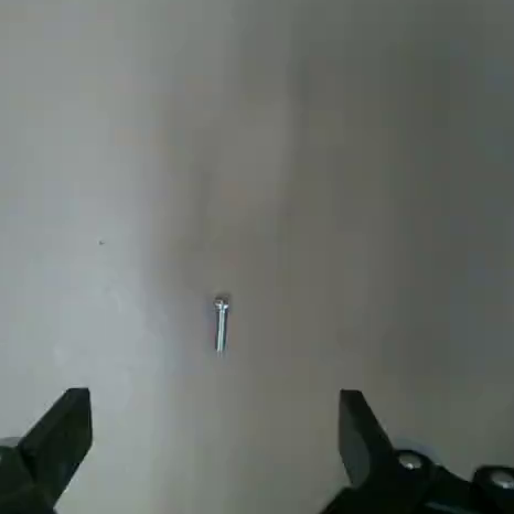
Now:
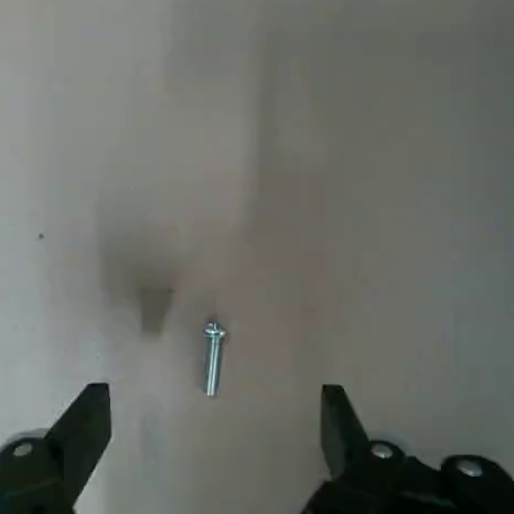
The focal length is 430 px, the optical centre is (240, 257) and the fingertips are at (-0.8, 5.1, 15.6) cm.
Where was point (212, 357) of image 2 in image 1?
[219, 325]
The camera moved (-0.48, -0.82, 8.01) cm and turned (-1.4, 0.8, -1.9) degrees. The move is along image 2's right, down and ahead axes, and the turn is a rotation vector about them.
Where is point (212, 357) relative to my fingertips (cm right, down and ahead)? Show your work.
Match in image 1: (219, 325)
Lens distortion: small
Without the rotation = (219, 325) rotated by (1.4, -0.8, 1.9) degrees = (211, 313)
Shift in y = 313 - 357 = -44 px
Pixels from centre = 313 - 257 = 56 px
Depth = (focal length * move down - pixels from centre * move ahead) / shift = (430 * (-0.82) - 56 * 8.01) / (-44) = (-352.6 - 448.56) / (-44) = -801.16 / (-44) = 18.2 cm
Right of the camera = (x - centre x) * depth / focal length = (212 - 240) * 18.2 / 430 = -1.2 cm
Down from the camera = (y - centre y) * depth / focal length = (357 - 257) * 18.2 / 430 = 4.2 cm
Offset = (right, down, depth) - fingertips = (-1.2, 4.2, 18.2) - (-0.8, 5.1, 15.6) = (-0.4, -0.9, 2.6) cm
Is that point where the fingertips would close? no
